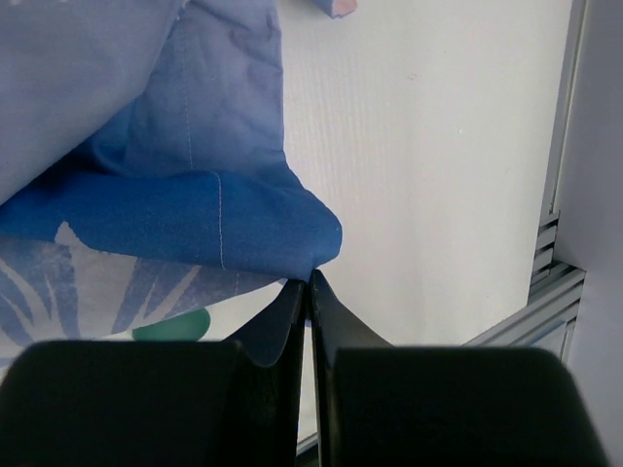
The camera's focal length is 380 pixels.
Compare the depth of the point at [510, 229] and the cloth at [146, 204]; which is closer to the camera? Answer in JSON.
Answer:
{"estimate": "cloth at [146, 204]"}
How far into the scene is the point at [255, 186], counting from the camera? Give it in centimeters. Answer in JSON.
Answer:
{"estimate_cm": 15.7}
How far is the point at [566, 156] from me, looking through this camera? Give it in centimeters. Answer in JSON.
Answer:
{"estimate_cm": 39.7}
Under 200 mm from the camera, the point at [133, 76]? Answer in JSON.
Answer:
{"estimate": true}
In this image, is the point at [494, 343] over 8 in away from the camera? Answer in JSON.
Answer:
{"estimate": true}
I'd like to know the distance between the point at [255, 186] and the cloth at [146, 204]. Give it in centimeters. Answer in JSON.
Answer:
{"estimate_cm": 4.2}
